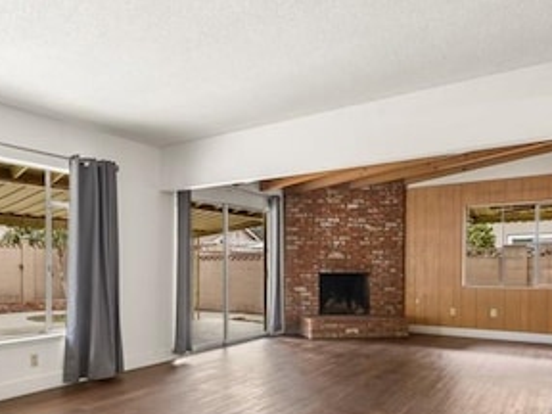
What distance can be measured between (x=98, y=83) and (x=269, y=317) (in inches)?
212

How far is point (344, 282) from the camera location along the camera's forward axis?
8.66 metres

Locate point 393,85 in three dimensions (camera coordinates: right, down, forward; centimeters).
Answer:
(83, -89, 419)

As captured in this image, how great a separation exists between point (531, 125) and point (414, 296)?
5143 mm

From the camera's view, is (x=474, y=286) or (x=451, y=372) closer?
(x=451, y=372)

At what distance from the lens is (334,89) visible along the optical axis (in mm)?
4181

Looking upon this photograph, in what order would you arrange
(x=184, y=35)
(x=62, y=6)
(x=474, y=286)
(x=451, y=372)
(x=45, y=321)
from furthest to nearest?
(x=474, y=286)
(x=451, y=372)
(x=45, y=321)
(x=184, y=35)
(x=62, y=6)

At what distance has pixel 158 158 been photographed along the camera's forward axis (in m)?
5.74

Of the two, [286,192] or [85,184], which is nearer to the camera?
[85,184]

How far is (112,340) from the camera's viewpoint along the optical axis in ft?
15.2

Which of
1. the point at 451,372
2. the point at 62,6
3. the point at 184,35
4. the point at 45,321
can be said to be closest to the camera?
the point at 62,6

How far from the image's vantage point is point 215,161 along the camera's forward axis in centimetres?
539

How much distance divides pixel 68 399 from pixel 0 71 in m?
2.65

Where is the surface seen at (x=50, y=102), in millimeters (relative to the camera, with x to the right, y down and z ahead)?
(-1900, -877, 3975)

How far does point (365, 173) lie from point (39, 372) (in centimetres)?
524

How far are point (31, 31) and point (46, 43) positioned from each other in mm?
156

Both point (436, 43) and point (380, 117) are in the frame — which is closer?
point (436, 43)

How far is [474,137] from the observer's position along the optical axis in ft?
13.7

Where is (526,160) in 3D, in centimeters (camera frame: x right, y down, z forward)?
(352, -60, 839)

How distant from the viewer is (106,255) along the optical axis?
182 inches

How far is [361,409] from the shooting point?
4001mm

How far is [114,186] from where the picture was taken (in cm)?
482

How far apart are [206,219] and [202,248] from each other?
0.51 metres
